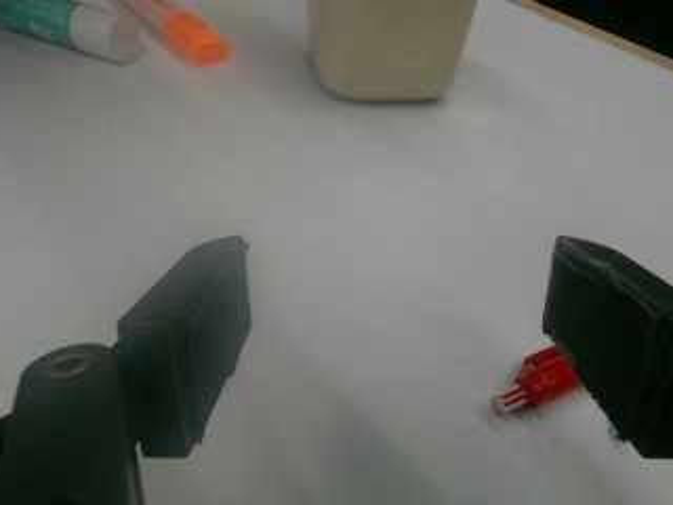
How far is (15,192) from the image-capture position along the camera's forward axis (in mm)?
189

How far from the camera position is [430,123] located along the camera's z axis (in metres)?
0.256

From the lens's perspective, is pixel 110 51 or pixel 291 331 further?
pixel 110 51

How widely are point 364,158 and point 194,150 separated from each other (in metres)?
0.081

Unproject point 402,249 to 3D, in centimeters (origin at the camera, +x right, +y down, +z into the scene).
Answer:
(2.7, -0.1, 18.5)

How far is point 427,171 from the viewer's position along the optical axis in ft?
0.735

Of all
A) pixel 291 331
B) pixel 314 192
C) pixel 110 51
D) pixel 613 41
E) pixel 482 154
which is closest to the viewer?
pixel 291 331

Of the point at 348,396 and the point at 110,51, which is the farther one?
the point at 110,51

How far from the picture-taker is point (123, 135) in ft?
0.728

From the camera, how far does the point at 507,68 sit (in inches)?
12.63

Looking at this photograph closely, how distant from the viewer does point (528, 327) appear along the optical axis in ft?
0.535

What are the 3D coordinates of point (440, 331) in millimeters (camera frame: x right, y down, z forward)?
(37, 28, 159)

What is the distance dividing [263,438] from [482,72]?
0.922ft

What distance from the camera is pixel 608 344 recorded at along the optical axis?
0.079m

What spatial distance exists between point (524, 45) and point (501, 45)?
0.070 feet

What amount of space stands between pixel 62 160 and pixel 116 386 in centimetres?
17.9

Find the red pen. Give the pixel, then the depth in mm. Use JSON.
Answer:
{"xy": [556, 377], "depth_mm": 138}

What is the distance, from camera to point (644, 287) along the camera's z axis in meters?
0.074
